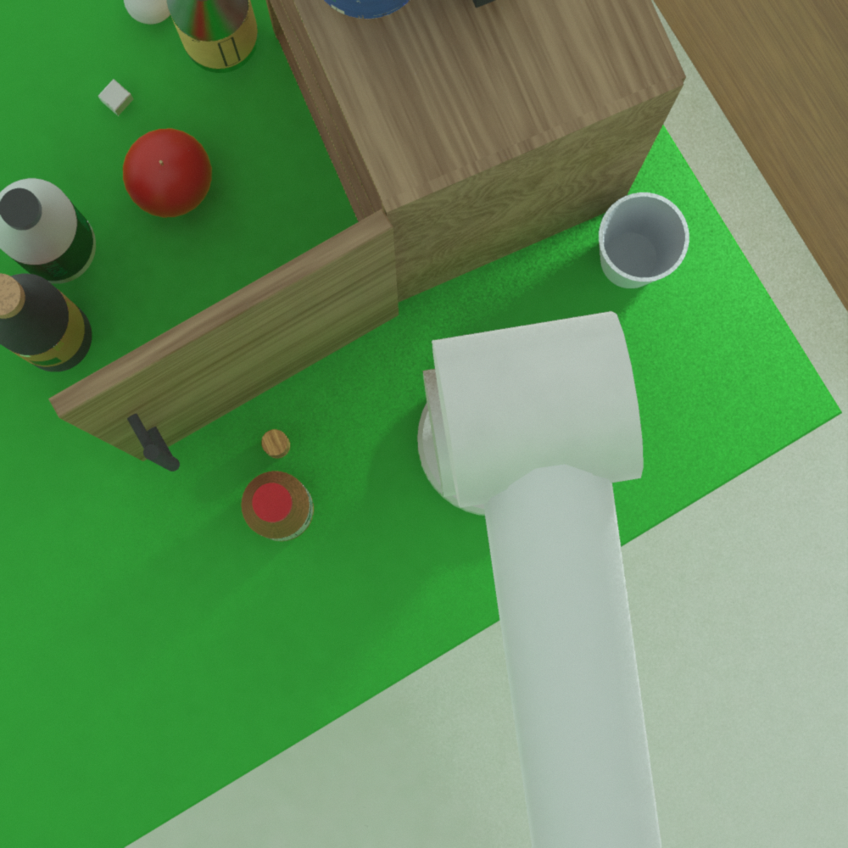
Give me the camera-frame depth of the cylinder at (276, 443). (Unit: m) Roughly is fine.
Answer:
roughly 1.7 m
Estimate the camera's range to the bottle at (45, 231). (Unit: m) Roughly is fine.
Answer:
roughly 1.6 m
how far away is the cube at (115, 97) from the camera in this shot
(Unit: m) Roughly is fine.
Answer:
roughly 1.7 m
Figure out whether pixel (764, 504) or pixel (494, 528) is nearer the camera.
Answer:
pixel (494, 528)
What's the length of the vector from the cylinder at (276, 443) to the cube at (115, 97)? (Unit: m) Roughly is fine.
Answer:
roughly 0.3 m
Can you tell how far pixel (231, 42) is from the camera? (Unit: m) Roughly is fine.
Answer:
roughly 1.7 m
